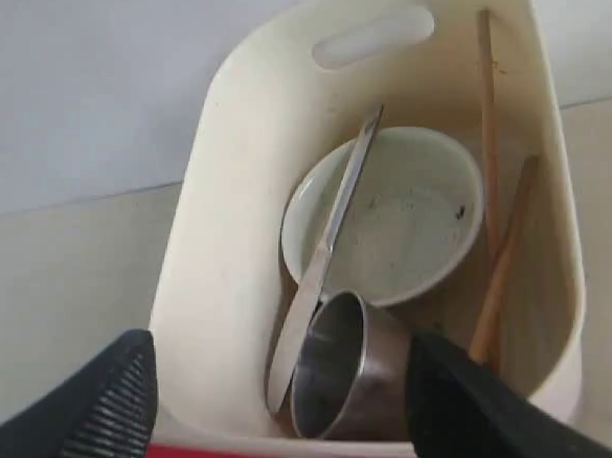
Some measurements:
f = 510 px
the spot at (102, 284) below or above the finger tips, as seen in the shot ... above
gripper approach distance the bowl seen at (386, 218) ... 235 millimeters
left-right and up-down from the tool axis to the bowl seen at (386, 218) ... right by 75 millimeters; down by 46 millimeters
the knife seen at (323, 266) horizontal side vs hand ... right
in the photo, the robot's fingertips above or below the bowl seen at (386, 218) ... below
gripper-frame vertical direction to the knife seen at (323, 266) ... down
